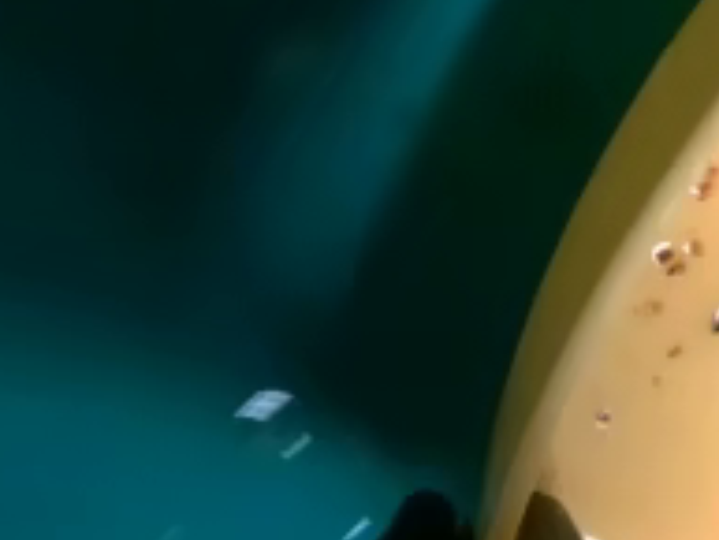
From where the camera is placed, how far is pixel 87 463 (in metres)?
0.10

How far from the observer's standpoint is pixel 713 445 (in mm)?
99

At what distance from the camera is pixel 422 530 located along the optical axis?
0.09 m

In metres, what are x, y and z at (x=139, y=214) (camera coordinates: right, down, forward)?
(-0.015, -0.004, 0.085)

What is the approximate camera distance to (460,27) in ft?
0.26

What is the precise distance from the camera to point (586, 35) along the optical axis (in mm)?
80

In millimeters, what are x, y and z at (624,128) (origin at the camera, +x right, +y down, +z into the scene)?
(19, -10, 84)

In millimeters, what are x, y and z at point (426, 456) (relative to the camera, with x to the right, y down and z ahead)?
(6, 15, 103)

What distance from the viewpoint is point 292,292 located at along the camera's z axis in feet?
0.30

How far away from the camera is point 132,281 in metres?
0.09

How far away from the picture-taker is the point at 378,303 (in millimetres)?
92

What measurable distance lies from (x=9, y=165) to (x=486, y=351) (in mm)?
39

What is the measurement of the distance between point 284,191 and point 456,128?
0.01 meters

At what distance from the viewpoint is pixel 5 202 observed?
0.274 feet

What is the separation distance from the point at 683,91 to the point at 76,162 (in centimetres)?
4.1

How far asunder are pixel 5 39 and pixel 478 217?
0.113ft

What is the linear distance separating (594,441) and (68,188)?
4.4 centimetres
